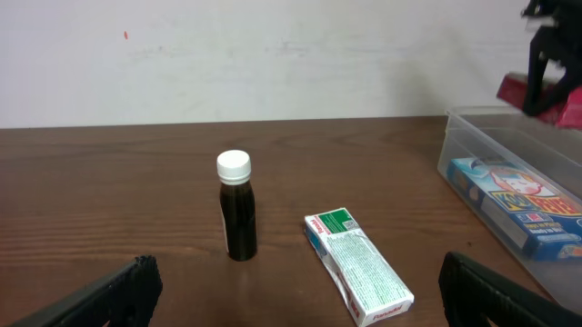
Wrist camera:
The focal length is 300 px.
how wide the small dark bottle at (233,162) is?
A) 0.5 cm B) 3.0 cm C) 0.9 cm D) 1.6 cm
B)
